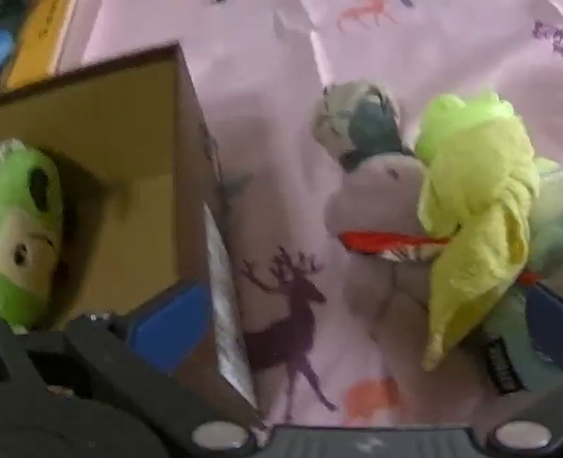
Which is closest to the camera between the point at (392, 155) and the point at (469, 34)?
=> For the point at (392, 155) versus the point at (469, 34), closer to the camera is the point at (392, 155).
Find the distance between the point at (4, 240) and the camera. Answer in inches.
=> Relative to the camera, the point at (4, 240) sits at a depth of 11.1 inches.
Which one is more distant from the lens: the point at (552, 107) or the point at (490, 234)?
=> From the camera's viewpoint, the farther of the point at (552, 107) and the point at (490, 234) is the point at (552, 107).
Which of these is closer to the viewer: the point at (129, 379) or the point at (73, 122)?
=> The nearer to the camera, of the point at (129, 379) and the point at (73, 122), is the point at (129, 379).
